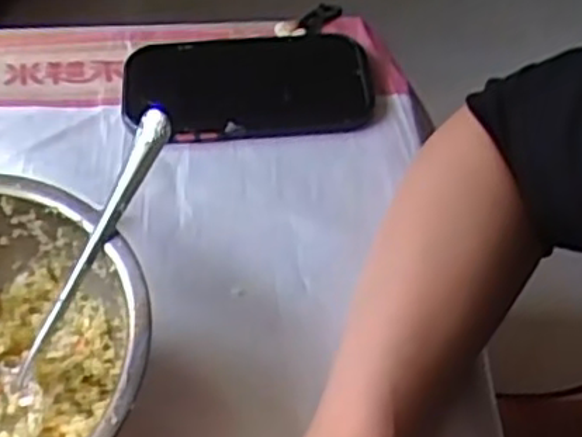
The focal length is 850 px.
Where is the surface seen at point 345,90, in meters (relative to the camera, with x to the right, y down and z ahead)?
(0.034, -0.081, 0.543)

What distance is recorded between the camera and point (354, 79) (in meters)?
0.550

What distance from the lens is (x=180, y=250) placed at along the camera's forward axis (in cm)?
46.1

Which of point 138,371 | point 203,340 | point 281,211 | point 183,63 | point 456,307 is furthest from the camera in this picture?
point 183,63

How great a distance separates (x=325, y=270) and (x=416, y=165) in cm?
7.5

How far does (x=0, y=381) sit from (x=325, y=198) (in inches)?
8.44

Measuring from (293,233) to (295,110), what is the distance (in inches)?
3.78

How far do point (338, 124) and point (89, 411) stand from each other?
23.9 cm

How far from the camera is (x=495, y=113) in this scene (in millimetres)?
446

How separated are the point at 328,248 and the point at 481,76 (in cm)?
169.5

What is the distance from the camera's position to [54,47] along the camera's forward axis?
58.4 cm

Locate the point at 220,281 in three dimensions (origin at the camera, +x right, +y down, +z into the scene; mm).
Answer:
(-38, 34, 447)

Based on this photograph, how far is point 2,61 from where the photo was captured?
1.890ft

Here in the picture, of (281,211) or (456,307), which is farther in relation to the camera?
(281,211)

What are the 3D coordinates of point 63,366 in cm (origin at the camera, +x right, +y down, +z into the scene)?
(-10.7, 6.9, 39.3)

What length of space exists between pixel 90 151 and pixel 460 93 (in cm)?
164.5

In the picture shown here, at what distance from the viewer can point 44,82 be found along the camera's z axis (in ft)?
1.838

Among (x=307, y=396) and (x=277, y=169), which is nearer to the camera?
(x=307, y=396)

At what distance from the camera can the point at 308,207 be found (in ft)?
1.623

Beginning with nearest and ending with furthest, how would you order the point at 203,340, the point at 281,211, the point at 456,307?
the point at 456,307, the point at 203,340, the point at 281,211

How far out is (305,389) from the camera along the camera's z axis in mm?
410

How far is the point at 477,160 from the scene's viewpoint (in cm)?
42.6

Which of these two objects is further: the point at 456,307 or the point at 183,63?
the point at 183,63
